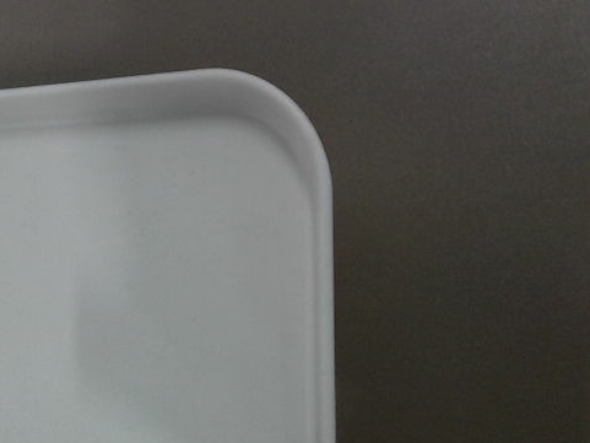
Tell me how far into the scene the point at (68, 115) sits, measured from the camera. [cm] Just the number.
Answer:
21.1
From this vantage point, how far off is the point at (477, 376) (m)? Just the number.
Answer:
0.198
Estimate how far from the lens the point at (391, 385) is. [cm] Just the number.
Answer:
20.4
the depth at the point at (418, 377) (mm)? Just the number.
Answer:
203
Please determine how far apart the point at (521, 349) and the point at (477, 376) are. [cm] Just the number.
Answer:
1.7
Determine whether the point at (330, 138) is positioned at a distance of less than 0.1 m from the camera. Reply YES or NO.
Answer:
NO
